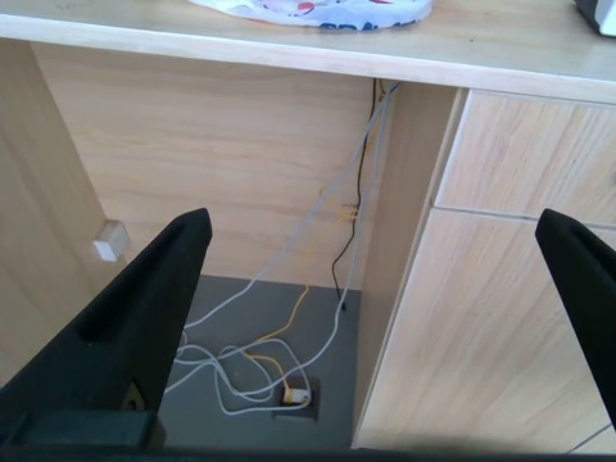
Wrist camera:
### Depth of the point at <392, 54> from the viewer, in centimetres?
It's 33.4 cm away.

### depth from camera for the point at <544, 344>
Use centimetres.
Roughly 57.8 cm from the viewpoint.

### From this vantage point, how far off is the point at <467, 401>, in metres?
0.732 m from the camera.

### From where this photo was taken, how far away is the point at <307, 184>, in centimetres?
Around 108.5 cm.

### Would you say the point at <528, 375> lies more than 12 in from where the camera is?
Yes

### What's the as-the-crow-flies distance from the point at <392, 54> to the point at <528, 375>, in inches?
~21.8 in

